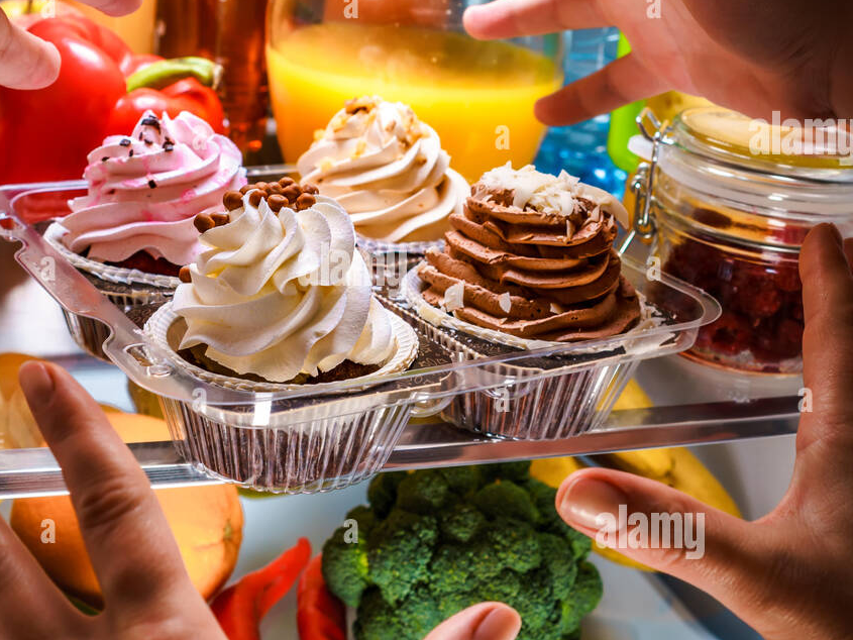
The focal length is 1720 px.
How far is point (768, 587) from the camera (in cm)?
44.4
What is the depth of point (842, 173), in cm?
56.6
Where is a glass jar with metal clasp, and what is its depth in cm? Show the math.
Location: (754, 220)
Edge pixels: (726, 108), (787, 371)
Span in pixels = √((787 - 726)² + (371 - 108)²) = 270 px
Physical span ≈ 9.0 cm
Distance from the camera = focal length · physical span / span in pixels = 1720 · 9.0 / 270 = 57.3 cm
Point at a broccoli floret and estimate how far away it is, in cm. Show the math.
Location: (463, 564)
Edge pixels: (329, 542), (601, 587)
Span in pixels = √((601 - 329)² + (587 - 542)²) = 276 px
Physical span ≈ 10.0 cm
Distance from the camera = focal length · physical span / span in pixels = 1720 · 10.0 / 276 = 62.3 cm
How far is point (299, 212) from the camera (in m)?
0.52
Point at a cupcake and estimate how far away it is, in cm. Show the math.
Location: (284, 344)
Edge pixels: (258, 184), (306, 487)
Span in pixels = √((306 - 258)² + (487 - 184)²) = 307 px
Physical span ≈ 8.9 cm
Distance from the camera = focal length · physical span / span in pixels = 1720 · 8.9 / 307 = 49.9 cm
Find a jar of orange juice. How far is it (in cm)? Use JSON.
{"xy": [391, 18], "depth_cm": 65.0}
